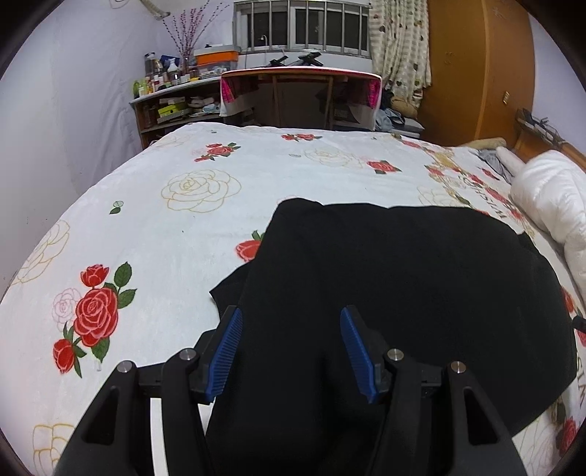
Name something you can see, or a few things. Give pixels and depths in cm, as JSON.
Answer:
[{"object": "black garment", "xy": [403, 293], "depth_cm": 17.8}]

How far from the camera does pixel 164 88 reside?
109.0cm

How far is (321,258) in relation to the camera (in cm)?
21.1

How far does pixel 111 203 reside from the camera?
361mm

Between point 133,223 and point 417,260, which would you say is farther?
point 133,223

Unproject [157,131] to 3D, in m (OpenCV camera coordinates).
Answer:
(-0.969, -0.881, 1.273)

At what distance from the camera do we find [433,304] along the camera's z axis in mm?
167

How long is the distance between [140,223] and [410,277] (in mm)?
423

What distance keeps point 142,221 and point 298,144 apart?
0.551 metres

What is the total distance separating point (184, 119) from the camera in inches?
47.69

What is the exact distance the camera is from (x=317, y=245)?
222 mm

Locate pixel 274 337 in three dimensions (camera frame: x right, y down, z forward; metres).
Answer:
(-0.011, 0.060, 0.151)

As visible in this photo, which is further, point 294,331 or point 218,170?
point 218,170

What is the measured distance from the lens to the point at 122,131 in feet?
3.331

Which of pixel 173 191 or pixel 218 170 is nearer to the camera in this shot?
pixel 173 191

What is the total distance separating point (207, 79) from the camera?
98.5 cm

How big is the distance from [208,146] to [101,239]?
0.507 m

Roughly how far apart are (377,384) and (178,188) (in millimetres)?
506
